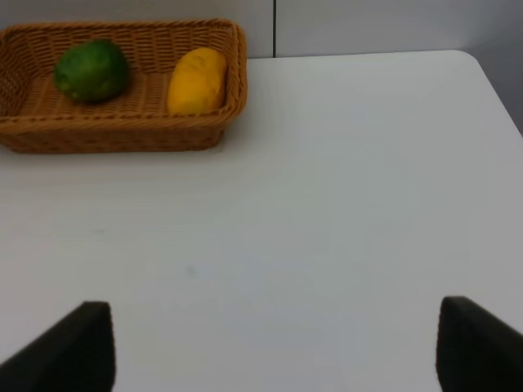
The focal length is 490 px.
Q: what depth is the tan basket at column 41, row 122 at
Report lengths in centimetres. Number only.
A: 47.8
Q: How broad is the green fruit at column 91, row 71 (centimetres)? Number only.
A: 8.3
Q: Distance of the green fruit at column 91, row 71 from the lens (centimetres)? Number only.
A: 54.5
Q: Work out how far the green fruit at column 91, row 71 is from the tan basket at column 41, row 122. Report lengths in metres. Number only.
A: 0.097
